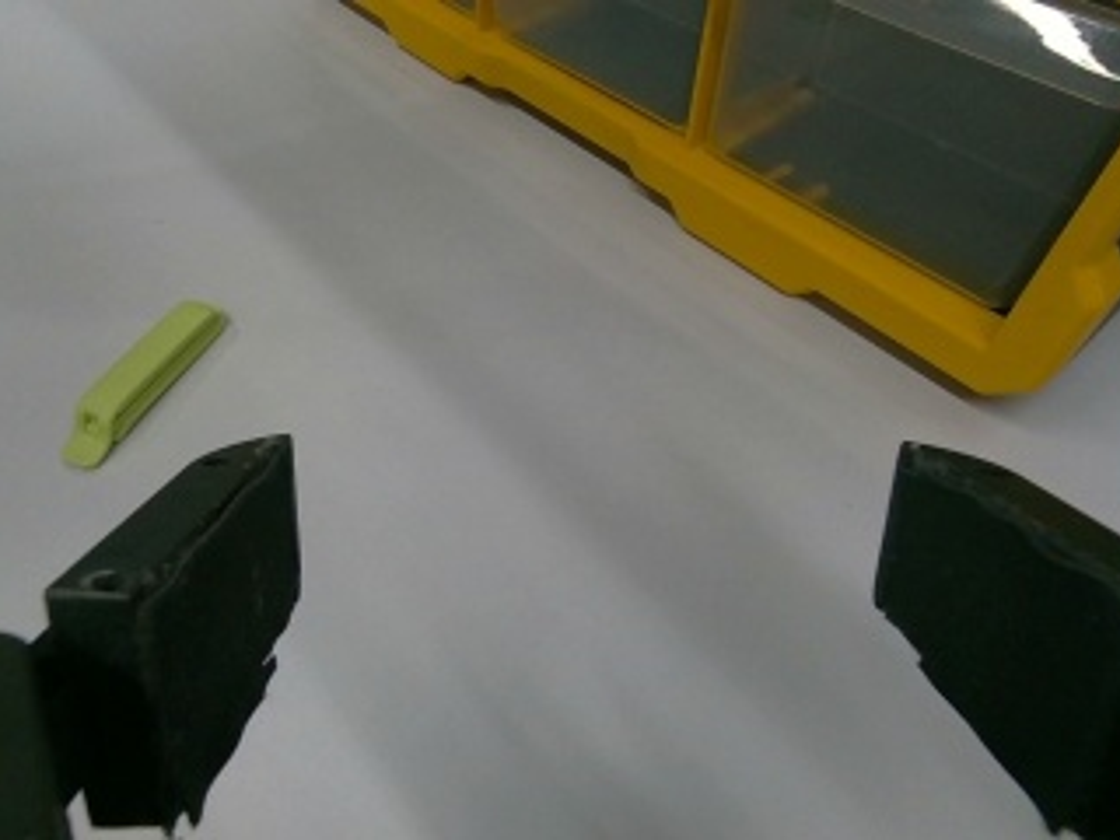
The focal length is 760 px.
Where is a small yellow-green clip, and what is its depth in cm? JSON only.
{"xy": [120, 397], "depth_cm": 22.7}
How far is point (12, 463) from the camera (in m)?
0.23
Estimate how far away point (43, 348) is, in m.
0.26
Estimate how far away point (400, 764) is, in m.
0.17
